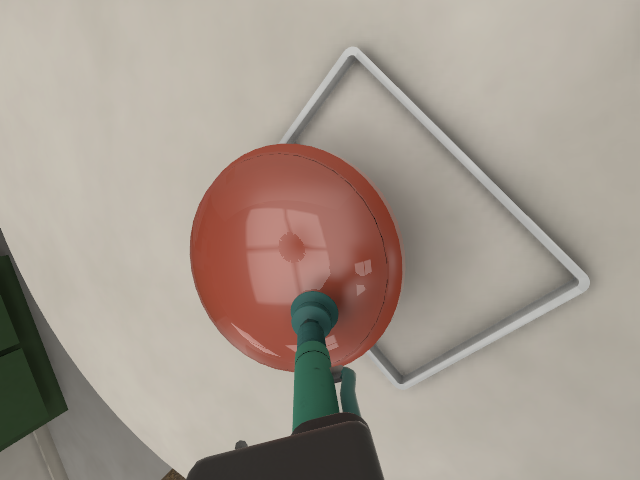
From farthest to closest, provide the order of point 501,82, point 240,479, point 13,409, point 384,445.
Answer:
point 13,409 → point 384,445 → point 501,82 → point 240,479

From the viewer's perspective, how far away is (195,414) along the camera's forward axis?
0.540 m

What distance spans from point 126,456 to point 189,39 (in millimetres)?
2971

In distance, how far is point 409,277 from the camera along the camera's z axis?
319 millimetres

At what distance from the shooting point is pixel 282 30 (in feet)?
1.037

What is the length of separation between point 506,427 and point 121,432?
2.818m

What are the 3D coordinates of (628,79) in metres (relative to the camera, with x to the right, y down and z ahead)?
(0.202, -0.105, 0.218)

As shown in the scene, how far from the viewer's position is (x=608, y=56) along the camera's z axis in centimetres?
21.9

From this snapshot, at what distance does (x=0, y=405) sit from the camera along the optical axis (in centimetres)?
225.8

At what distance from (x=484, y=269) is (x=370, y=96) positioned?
18.1cm

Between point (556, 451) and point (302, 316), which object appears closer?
point (302, 316)

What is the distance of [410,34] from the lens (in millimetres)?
268

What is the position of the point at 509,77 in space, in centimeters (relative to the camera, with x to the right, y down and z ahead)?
(14.0, -12.0, 24.6)

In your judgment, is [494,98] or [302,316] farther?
[494,98]

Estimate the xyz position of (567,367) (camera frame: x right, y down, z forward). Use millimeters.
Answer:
(205, 106, 276)

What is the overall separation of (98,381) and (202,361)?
0.334m

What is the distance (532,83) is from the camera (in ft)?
0.790

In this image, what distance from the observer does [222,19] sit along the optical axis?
34.2 cm

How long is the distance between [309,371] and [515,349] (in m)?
0.234

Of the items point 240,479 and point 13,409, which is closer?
point 240,479

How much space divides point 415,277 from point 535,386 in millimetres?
137

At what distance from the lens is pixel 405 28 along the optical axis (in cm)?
26.9

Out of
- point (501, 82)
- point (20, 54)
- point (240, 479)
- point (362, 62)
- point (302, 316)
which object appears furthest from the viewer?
point (20, 54)
